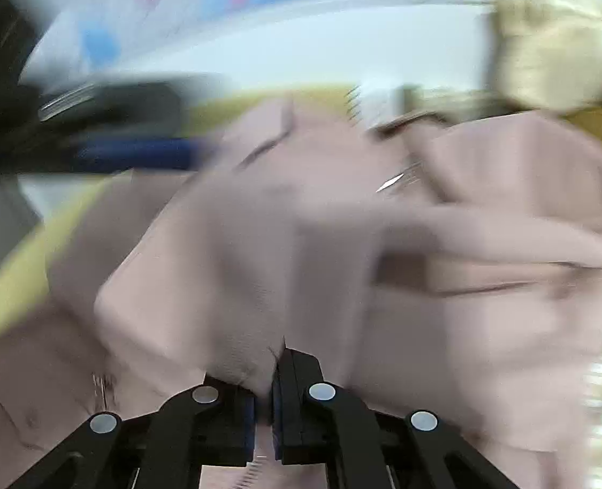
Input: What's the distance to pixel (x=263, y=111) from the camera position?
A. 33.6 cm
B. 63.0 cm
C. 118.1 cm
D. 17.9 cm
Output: A
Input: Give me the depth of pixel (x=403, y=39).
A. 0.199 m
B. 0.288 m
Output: B
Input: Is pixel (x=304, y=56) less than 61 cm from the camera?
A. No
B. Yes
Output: B
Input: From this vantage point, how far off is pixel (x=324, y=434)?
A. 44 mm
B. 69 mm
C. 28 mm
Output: B
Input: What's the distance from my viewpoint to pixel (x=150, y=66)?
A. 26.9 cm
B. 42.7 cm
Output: B
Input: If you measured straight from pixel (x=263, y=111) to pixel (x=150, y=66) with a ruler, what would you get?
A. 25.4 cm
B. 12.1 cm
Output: A
